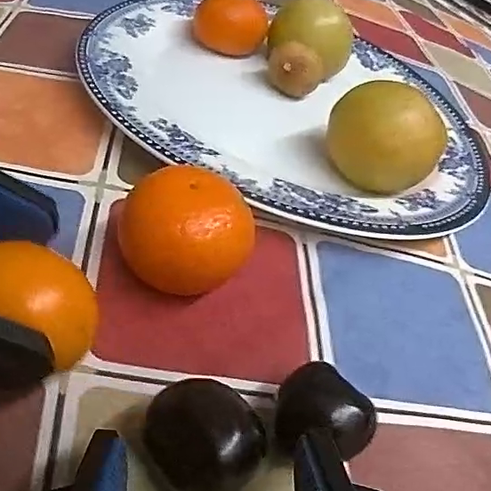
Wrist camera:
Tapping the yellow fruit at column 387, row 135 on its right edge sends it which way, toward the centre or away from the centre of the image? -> toward the centre
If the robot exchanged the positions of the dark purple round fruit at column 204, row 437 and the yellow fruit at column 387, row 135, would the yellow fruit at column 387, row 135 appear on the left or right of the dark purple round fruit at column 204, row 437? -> left
